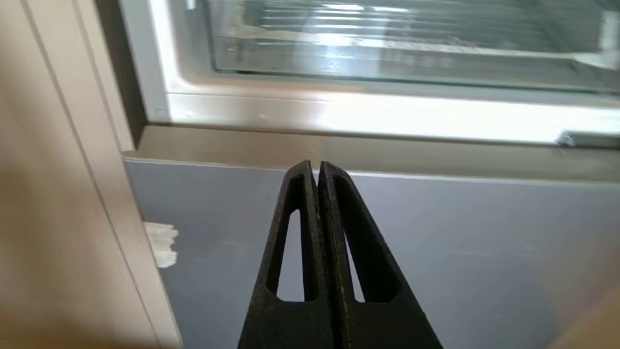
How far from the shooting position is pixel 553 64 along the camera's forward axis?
47.9 centimetres

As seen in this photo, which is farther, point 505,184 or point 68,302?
point 68,302

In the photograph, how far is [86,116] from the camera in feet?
1.595

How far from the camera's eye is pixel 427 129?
0.477 metres

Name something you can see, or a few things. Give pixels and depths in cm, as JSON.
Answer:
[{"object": "fridge drawer", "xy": [415, 37], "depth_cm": 47.1}]

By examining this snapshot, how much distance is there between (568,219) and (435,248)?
14.7cm

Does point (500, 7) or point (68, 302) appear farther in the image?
point (68, 302)

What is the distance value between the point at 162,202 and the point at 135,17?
19.3cm

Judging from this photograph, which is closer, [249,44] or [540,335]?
[249,44]

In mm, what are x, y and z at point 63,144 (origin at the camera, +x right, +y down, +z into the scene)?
(-315, -38, 515)

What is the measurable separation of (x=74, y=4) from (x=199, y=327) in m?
0.497

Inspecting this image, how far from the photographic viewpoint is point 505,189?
1.484 feet

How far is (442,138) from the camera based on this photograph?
0.484m

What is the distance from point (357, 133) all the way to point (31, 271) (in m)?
0.643

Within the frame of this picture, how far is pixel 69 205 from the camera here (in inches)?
23.23

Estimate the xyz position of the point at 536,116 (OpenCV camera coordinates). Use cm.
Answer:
(24.4, -6.2, 46.9)

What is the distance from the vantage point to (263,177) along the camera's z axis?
0.436 meters

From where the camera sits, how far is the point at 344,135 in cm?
48.1
